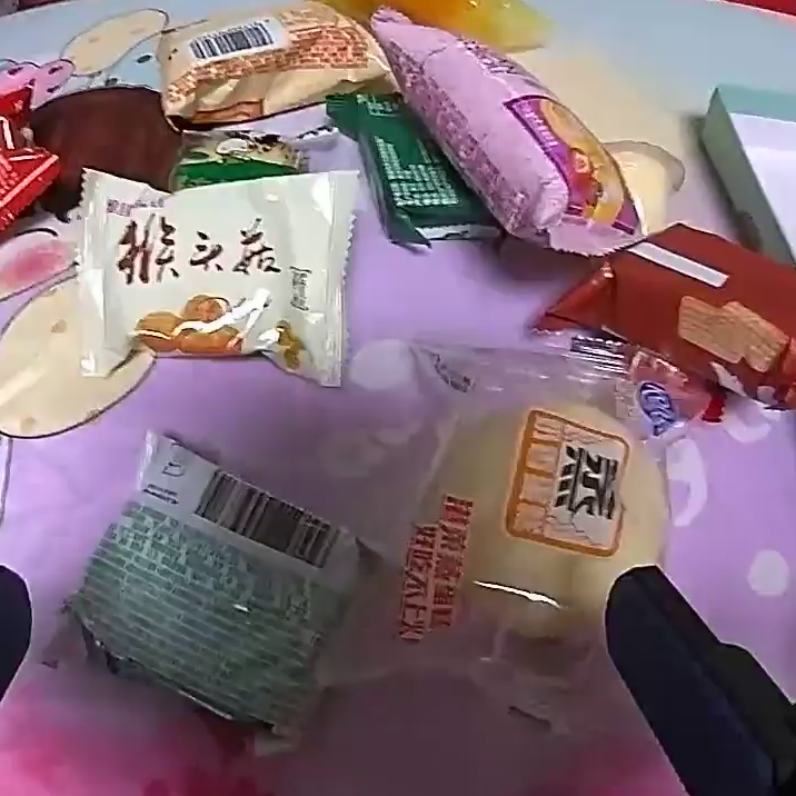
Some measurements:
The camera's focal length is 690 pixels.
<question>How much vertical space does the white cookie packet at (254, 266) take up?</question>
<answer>approx. 0.034 m</answer>
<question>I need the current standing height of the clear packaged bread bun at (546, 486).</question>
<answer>approx. 0.042 m</answer>
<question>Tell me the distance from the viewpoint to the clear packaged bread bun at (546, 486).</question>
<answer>approx. 0.136 m</answer>
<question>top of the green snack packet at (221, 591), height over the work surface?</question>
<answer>approx. 0.026 m</answer>
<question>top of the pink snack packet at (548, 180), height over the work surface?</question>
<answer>approx. 0.061 m</answer>
